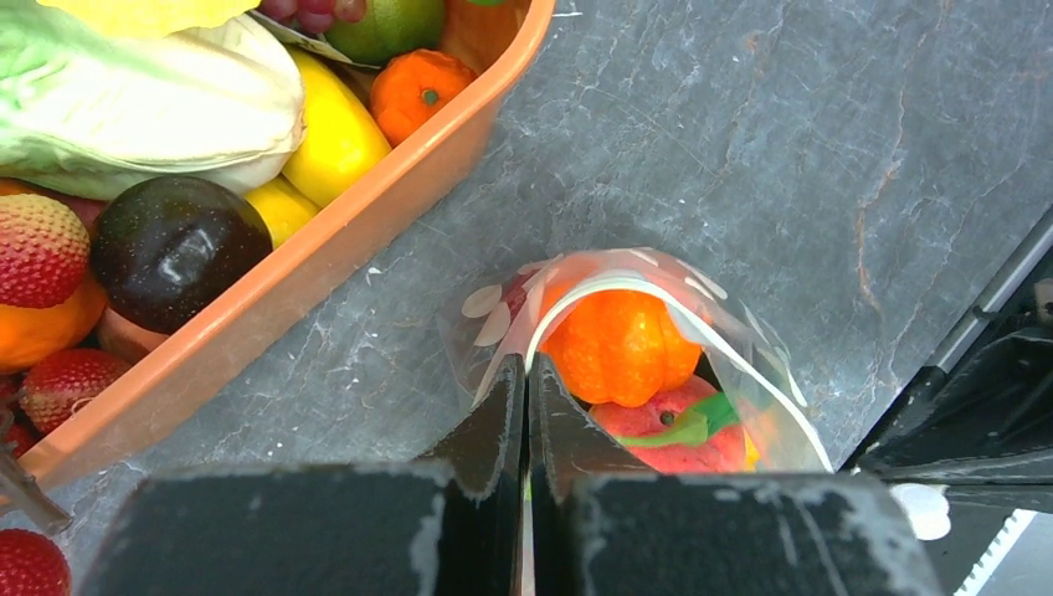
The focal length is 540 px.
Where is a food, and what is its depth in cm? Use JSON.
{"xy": [184, 236], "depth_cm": 20.0}
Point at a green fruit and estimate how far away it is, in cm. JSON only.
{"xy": [400, 27], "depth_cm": 28.8}
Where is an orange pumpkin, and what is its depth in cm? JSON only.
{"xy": [620, 350], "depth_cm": 21.8}
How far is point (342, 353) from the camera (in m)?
0.347
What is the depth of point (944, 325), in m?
0.408
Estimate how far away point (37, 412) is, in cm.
19.7
